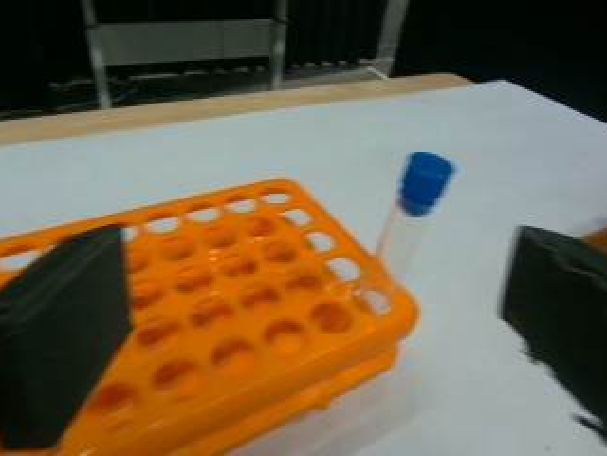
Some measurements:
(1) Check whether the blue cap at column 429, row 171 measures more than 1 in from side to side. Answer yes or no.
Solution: no
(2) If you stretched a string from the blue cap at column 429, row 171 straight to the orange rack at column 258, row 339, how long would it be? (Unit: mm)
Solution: About 90 mm apart.
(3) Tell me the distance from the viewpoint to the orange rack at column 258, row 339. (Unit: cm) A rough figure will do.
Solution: Approximately 16 cm.
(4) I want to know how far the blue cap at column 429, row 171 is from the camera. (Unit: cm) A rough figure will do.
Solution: Maybe 14 cm.
